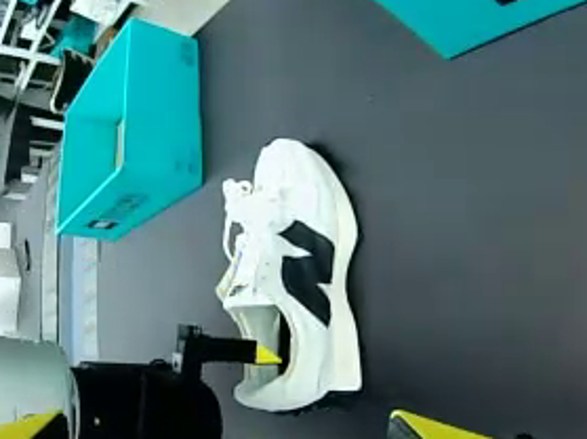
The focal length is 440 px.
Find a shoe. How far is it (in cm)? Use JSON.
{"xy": [285, 286], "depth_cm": 39.7}
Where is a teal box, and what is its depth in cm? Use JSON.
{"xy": [135, 118], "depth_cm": 63.2}
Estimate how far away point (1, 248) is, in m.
2.20
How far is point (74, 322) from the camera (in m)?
1.20
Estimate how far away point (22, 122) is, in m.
3.35
